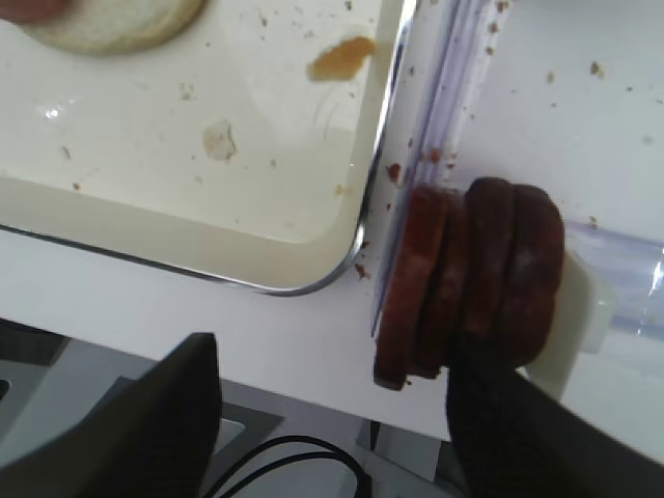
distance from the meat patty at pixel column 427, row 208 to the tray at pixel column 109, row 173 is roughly 0.130 m
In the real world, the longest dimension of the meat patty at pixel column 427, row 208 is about 0.054 m.
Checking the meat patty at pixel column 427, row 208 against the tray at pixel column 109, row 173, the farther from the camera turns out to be the tray.
